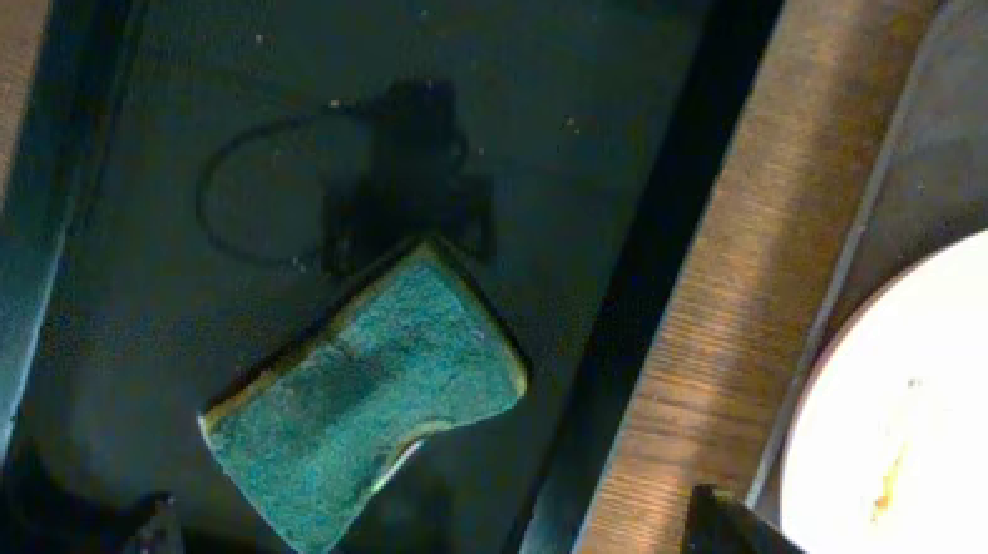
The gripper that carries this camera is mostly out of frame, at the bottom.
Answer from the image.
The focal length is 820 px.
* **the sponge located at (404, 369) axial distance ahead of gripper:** 13.3cm
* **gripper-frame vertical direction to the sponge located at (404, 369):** Down
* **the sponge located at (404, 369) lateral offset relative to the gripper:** Left by 1.0cm
